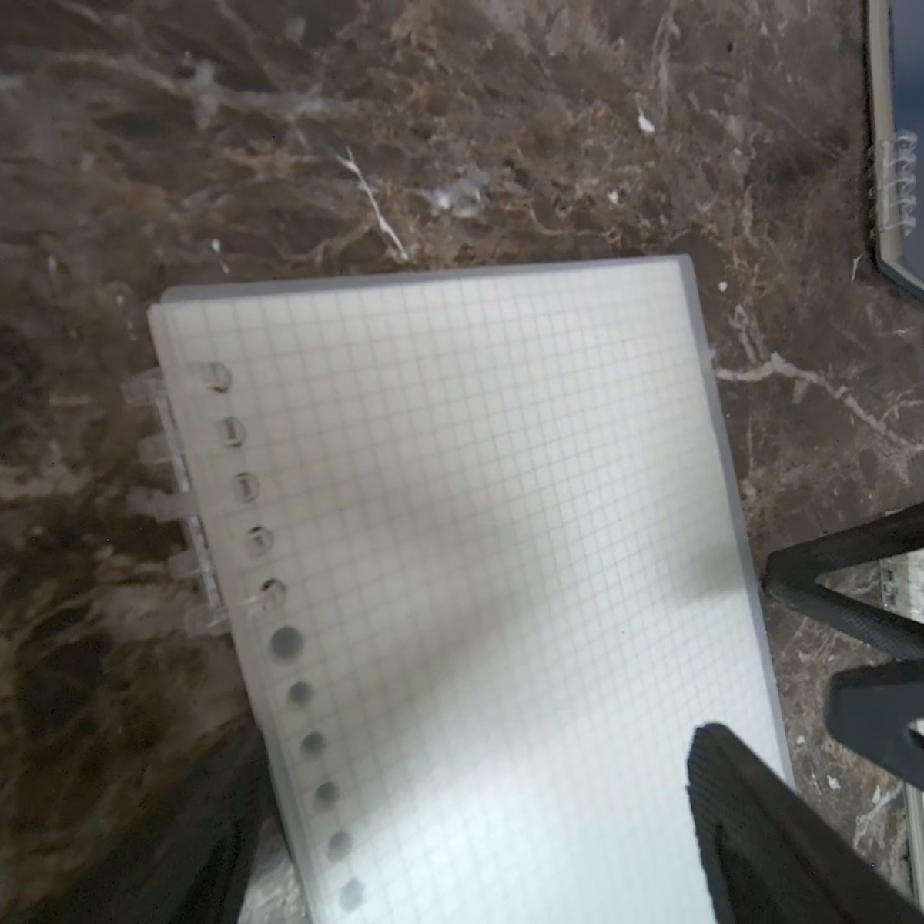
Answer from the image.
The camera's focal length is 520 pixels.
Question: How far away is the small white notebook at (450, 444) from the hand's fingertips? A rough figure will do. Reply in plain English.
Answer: Estimated at 61mm.

